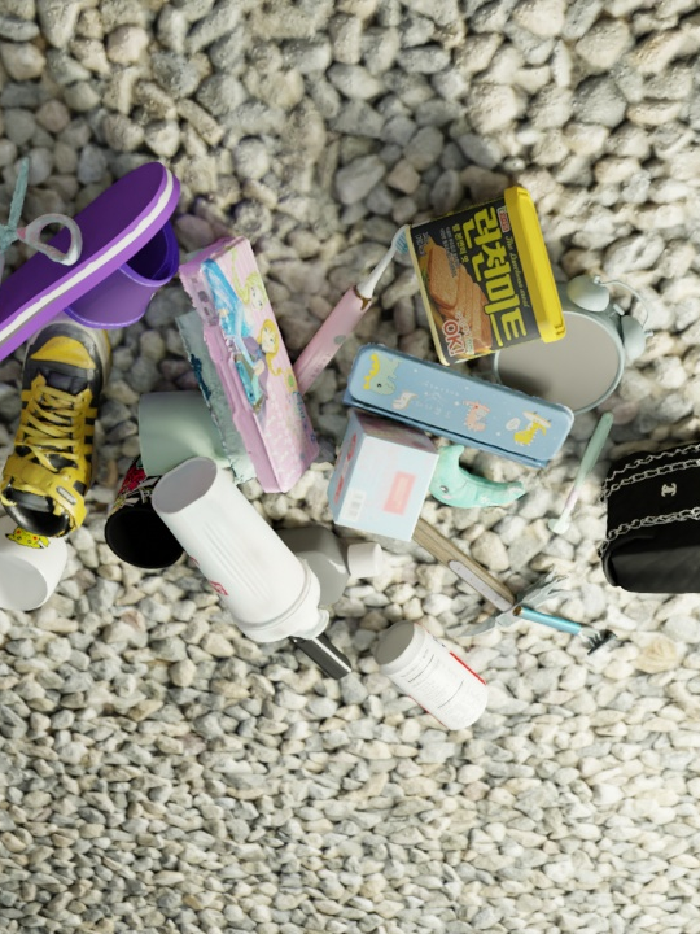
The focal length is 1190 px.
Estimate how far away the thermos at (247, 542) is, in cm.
117.8
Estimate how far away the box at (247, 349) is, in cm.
109.6
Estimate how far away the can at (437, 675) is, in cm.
135.6
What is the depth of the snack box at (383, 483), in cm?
114.9
